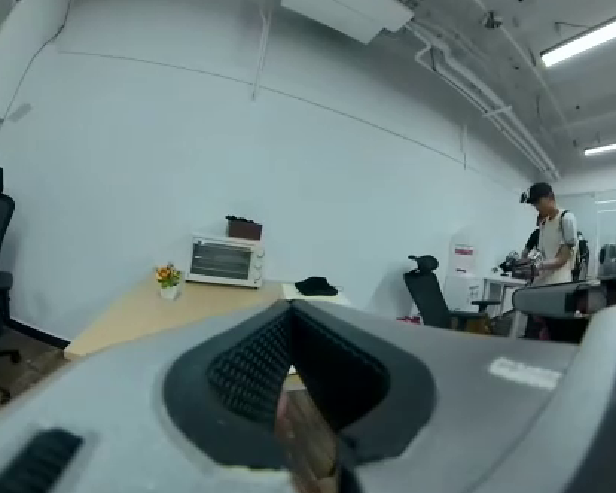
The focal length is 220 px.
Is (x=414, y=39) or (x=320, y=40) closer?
(x=320, y=40)

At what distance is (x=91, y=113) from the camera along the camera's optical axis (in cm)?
90.7

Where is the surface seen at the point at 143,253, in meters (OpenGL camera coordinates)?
(-1.016, -0.091, -1.212)

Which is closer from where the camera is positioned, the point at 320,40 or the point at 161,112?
the point at 161,112

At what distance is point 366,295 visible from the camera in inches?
75.28

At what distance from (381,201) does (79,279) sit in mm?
2316

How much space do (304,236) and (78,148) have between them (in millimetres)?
1682

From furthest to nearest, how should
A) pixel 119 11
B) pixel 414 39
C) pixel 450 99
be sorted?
pixel 450 99
pixel 414 39
pixel 119 11

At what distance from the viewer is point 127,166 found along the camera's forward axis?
1.08 m

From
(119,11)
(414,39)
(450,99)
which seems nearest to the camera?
(119,11)

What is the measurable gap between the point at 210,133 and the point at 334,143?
36.71 inches

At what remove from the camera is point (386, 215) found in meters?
1.89

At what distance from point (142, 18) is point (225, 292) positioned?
82.55 inches

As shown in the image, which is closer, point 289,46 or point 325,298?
point 325,298

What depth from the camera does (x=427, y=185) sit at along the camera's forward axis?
2.08 metres

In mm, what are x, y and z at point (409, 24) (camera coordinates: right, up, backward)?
(904, 1714, -1195)

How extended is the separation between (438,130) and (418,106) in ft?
1.19

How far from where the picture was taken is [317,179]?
5.253 feet

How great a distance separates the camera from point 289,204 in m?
1.54

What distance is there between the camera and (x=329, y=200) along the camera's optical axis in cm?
166.1

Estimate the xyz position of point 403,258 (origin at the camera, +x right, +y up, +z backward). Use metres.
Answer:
(0.873, -0.128, -2.036)

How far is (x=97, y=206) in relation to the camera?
1045 millimetres

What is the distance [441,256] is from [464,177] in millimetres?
1018
